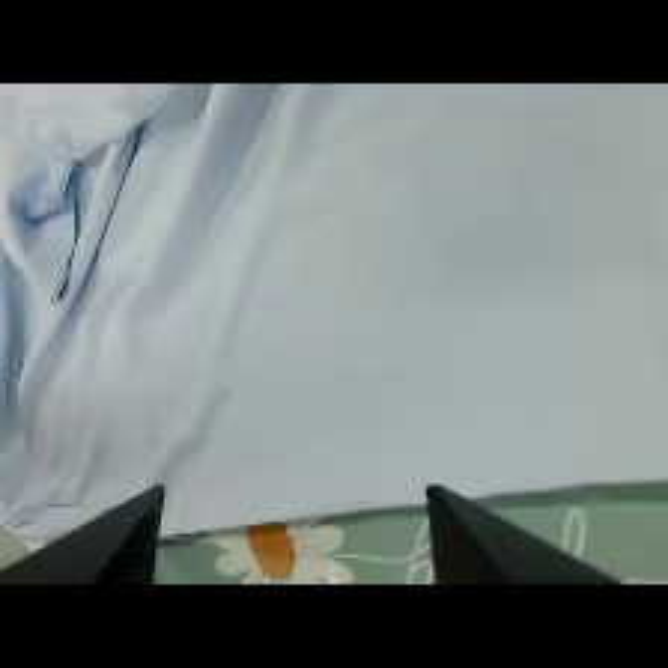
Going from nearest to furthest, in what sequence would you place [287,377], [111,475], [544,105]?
[544,105] → [287,377] → [111,475]

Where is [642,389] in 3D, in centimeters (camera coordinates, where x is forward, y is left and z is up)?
(23.5, -12.1, -0.6)

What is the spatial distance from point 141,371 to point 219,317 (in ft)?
0.32

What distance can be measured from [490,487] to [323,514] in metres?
0.10

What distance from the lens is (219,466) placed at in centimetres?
41.6

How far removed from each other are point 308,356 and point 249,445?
7.7 cm

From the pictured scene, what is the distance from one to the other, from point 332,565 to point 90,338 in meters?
0.24

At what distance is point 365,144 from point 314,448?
0.499 feet

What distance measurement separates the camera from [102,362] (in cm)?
48.8

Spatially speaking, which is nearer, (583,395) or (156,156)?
(583,395)

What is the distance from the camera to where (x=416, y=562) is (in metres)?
0.32

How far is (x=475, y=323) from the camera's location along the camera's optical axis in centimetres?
27.6

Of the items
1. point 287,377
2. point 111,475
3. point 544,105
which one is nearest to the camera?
point 544,105

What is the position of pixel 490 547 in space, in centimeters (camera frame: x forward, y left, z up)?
(15.1, -4.4, -3.9)

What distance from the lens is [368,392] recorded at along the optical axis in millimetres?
323

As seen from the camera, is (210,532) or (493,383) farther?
(210,532)

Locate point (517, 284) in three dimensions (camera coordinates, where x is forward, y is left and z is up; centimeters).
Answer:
(26.0, -8.6, 3.3)

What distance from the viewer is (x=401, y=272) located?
296mm

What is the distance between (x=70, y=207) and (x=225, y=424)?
0.20 m

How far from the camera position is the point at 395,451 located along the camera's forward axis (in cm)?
31.8

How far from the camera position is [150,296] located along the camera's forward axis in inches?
17.06

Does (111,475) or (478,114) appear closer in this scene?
(478,114)

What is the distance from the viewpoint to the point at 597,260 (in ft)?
0.78
